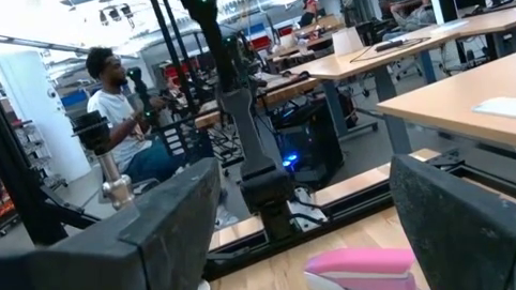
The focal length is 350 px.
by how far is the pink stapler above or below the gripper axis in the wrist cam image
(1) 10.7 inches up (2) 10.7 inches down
(2) 10.7 inches down
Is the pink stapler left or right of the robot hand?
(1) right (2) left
(1) right
